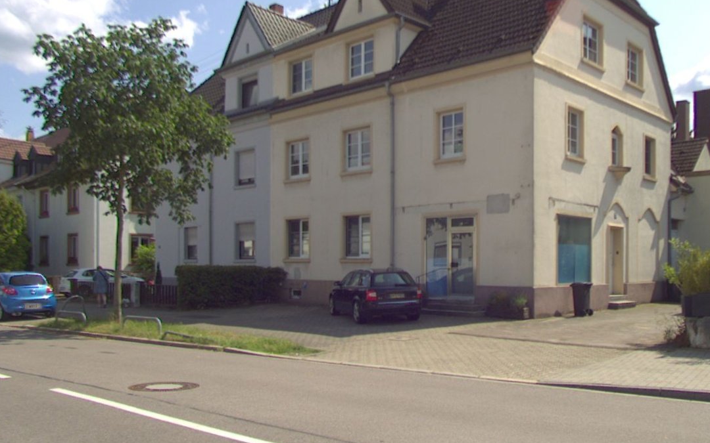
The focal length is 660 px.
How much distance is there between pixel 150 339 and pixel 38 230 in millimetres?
33724

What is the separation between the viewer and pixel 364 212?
22517 mm

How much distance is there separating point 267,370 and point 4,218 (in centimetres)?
3200

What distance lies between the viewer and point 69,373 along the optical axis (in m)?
9.75

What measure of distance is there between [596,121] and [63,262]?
3316 centimetres

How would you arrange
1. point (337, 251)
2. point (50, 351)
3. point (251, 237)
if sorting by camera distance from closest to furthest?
point (50, 351), point (337, 251), point (251, 237)

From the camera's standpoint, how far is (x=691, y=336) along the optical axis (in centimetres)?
1177

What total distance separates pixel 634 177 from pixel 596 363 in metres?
14.0

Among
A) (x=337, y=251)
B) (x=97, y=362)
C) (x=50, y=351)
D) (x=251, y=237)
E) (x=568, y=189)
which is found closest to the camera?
(x=97, y=362)

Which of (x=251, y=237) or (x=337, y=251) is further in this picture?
(x=251, y=237)

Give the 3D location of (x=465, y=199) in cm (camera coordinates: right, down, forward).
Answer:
(329, -62, 1945)

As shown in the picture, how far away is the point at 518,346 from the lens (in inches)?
499

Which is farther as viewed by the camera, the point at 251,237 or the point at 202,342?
the point at 251,237

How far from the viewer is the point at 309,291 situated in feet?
79.5

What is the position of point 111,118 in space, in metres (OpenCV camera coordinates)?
(-6.08, -2.50, 17.05)

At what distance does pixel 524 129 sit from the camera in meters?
18.1

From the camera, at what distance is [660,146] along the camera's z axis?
2443cm

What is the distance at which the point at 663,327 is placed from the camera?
1537cm

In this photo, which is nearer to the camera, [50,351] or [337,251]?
[50,351]

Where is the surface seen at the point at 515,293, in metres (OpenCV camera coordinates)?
(4.43, 1.92, 17.71)

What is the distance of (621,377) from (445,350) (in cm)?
412

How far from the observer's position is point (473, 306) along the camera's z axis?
1889cm

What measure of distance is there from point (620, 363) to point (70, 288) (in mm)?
25846
